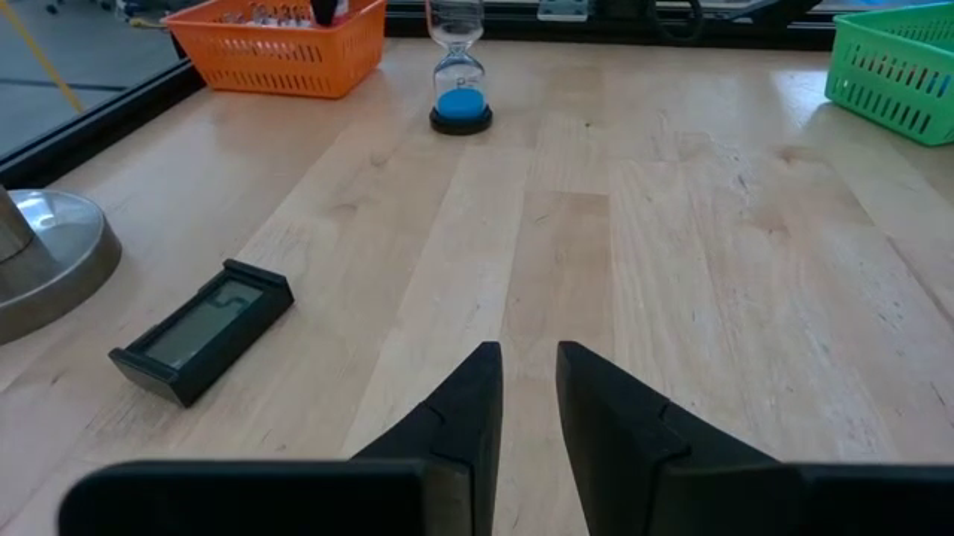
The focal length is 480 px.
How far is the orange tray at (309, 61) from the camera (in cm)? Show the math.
Real span ≈ 15.8 cm
Opposite edges: (184, 49), (382, 49)
Span in the image = 382 - 184 = 198 px
Depth = focal length × real span / span in the image = 480 × 15.8 / 198 = 38.3 cm
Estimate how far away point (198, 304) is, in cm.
20.1
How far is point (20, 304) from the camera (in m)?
0.203
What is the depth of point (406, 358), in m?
0.194
